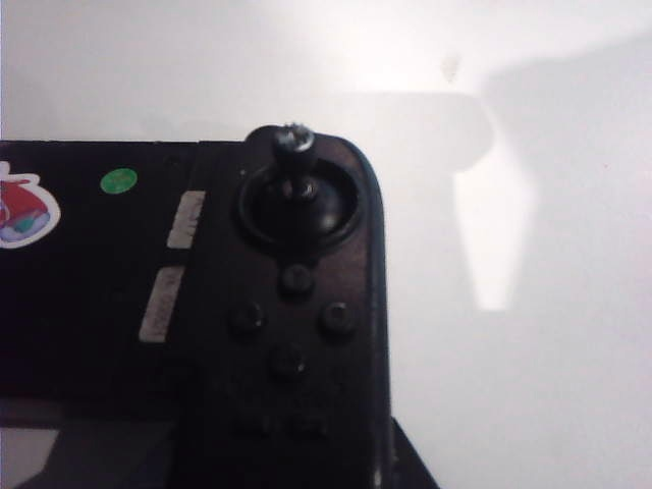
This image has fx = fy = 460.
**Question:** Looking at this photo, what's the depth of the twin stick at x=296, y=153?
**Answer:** That's 9.7 centimeters.

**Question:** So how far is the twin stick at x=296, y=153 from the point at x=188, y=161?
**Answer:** It's about 5.1 centimeters.

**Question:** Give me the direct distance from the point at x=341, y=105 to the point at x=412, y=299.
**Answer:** About 8.2 centimeters apart.

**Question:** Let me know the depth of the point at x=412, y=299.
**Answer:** Around 13.9 centimeters.

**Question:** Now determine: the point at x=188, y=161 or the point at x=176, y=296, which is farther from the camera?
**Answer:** Farther: the point at x=188, y=161

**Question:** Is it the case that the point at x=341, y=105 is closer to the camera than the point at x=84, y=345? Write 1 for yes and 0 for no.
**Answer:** 0

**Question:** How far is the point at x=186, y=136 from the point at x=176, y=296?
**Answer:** It's about 9.3 centimeters.

